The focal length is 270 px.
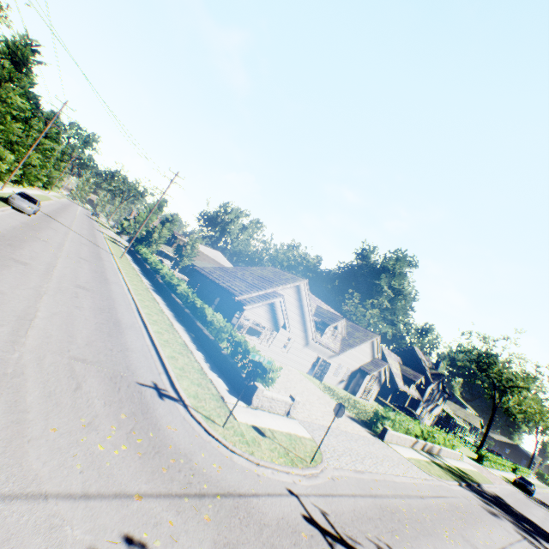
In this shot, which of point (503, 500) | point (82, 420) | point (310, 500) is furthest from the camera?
point (503, 500)

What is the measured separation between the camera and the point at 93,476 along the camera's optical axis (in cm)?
477

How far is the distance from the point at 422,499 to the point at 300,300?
1579cm

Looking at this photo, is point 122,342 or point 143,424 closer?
point 143,424

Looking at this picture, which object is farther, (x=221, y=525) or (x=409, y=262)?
(x=409, y=262)

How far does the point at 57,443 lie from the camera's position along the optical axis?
16.3 feet

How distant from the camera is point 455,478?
20734 mm

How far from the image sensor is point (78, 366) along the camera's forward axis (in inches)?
298

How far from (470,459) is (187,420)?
4732cm

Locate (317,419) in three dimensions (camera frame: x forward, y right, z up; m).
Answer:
(15.55, 2.45, -8.19)

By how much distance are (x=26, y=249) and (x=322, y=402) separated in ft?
68.4

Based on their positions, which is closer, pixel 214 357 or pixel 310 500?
pixel 310 500

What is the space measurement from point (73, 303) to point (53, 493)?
9.23 metres

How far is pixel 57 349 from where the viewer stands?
25.5 ft

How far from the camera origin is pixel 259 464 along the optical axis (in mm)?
7938

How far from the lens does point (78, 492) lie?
14.3 feet

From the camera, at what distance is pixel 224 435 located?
8.22 m

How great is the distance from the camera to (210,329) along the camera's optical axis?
1736 cm

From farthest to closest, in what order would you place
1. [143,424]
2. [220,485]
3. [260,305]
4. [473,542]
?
[260,305], [473,542], [143,424], [220,485]

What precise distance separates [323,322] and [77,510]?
25791 mm

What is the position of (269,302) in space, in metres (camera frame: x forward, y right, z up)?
(21.50, -0.37, -2.18)

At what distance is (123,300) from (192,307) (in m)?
5.60

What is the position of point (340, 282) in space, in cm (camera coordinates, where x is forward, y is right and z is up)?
(7525, 1799, -223)
